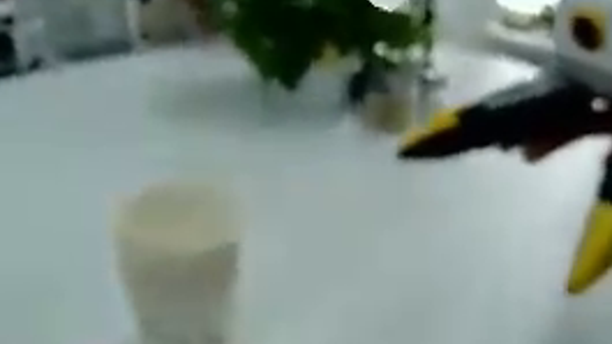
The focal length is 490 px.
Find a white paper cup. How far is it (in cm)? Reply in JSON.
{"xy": [176, 227], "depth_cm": 28.1}
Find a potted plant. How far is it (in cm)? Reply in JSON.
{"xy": [294, 12], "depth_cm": 72.4}
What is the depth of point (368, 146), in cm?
72.9
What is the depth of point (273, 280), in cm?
41.5
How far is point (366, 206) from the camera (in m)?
0.551
